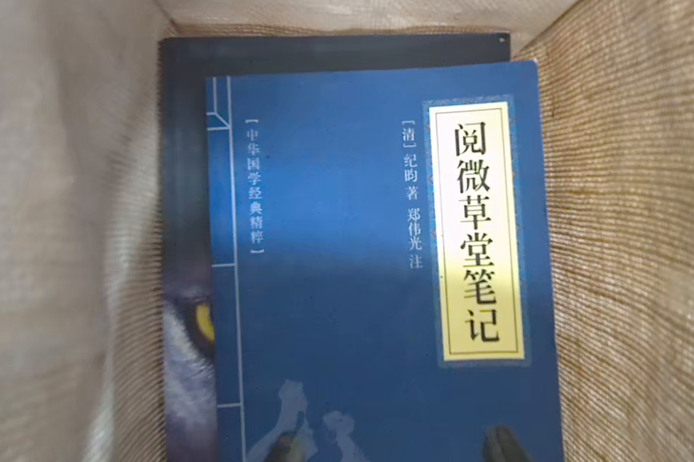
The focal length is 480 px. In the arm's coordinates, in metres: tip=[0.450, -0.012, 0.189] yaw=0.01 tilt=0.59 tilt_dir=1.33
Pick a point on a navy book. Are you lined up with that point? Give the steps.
Navy book: pixel (358, 297)
Spot straight below the gripper: (356, 344)
Offset right in the picture ≈ 0.000 m
Offset up in the picture ≈ 0.016 m
Picture right, in the arm's axes = (cos(yaw), sin(yaw)) = (cos(0.01), sin(0.01)) = (1.000, 0.010)
Picture up, in the arm's axes = (-sin(yaw), cos(yaw)) = (-0.010, 1.000)
Move = offset right * picture right + offset up * picture up = 0.000 * (1.000, 0.010) + 0.016 * (-0.010, 1.000) = (0.000, 0.016) m
New position = tip + move = (0.450, -0.012) + (0.000, 0.016) = (0.450, 0.004) m
Length of the move = sqrt(0.000^2 + 0.016^2) = 0.016 m
Lined up (within 0.02 m)? 0.016 < 0.02, so yes
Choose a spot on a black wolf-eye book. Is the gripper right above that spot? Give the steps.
Black wolf-eye book: pixel (190, 331)
Spot straight below the gripper: (356, 344)
Offset right in the picture ≈ -0.063 m
Offset up in the picture ≈ 0.004 m
Picture right, in the arm's axes = (cos(yaw), sin(yaw)) = (cos(0.01), sin(0.01)) = (1.000, 0.010)
Picture up, in the arm's axes = (-sin(yaw), cos(yaw)) = (-0.010, 1.000)
Move = offset right * picture right + offset up * picture up = -0.063 * (1.000, 0.010) + 0.004 * (-0.010, 1.000) = (-0.063, 0.003) m
New position = tip + move = (0.450, -0.012) + (-0.063, 0.003) = (0.387, -0.009) m
Length of the move = sqrt((-0.063)^2 + 0.003^2) = 0.063 m
Lined up (within 0.02 m)? 0.063 >= 0.02, so no
